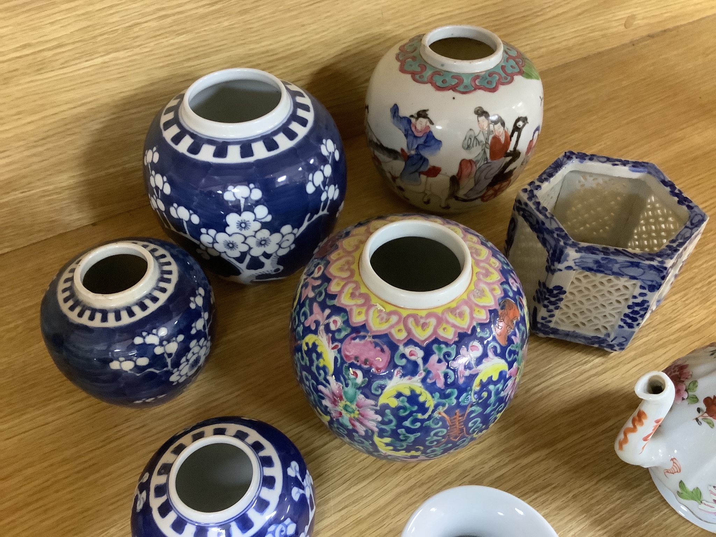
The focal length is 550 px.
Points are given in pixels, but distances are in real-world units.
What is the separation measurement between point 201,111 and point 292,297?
230 millimetres

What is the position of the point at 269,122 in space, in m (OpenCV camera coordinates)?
(-0.08, -0.14, 0.52)

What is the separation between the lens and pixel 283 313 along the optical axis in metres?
0.64

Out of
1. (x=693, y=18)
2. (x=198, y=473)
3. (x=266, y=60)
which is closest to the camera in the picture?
(x=198, y=473)

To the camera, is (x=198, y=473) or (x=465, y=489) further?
(x=198, y=473)

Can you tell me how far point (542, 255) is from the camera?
54 centimetres

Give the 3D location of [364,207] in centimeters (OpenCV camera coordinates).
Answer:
(1, -8, 75)

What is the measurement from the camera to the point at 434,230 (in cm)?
46

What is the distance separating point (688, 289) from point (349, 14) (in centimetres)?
53

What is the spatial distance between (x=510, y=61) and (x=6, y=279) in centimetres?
64

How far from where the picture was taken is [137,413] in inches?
22.0

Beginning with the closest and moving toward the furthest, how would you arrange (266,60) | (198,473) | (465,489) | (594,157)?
1. (465,489)
2. (198,473)
3. (594,157)
4. (266,60)

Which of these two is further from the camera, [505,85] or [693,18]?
[693,18]

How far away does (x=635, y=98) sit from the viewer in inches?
35.1

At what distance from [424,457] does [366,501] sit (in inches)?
3.1

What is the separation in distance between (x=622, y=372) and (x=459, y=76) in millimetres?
359

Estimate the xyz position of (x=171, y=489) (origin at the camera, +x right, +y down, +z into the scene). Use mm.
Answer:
(-134, 158, 397)

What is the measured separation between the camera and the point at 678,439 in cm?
44

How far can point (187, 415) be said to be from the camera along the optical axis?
1.82 ft

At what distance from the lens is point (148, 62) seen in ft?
2.07

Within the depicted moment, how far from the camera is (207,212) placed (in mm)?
523

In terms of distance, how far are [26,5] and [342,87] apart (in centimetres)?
38
